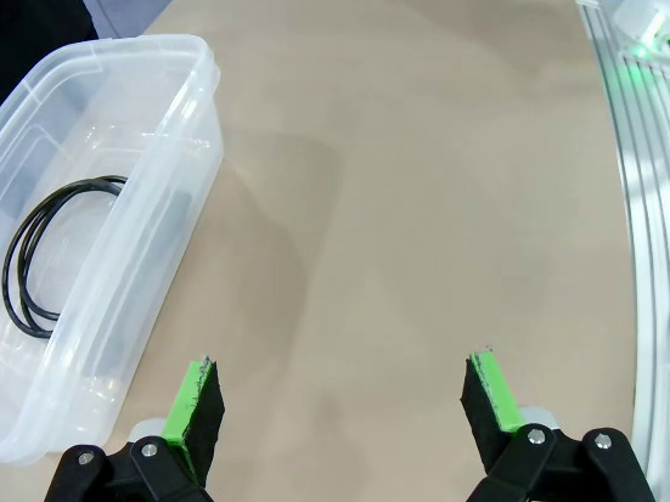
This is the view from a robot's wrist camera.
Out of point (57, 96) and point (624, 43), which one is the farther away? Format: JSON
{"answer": "point (624, 43)"}
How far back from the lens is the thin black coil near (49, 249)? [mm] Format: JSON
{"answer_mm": 351}
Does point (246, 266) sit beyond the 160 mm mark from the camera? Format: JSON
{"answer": true}
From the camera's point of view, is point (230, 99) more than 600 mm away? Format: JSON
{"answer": false}
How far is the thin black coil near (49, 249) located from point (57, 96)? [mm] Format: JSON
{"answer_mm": 152}
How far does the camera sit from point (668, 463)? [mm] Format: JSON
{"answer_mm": 344}
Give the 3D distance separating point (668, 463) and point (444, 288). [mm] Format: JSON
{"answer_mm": 355}
